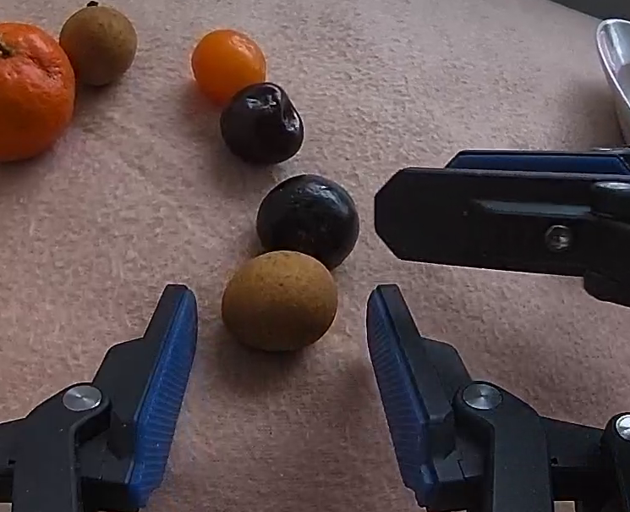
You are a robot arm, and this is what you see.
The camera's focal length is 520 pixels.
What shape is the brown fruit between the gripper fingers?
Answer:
It is a slightly oval, rounded shape.
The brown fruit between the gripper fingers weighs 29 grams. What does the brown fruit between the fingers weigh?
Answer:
It weighs 29 grams.
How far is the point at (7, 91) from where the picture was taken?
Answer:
That's 11 cm.
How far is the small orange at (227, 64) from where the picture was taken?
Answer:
Close to 15 cm.
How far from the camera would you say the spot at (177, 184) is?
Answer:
It's roughly 15 cm from the lens.
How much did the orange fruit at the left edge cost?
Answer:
I can't tell its price from the photo.
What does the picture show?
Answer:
Black and blue gripper fingers are near several small brown, dark and orange fruits on a pale, textured surface, with part of a shiny metal object at the right edge.
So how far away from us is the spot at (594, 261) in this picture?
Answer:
About 8 cm from the camera.
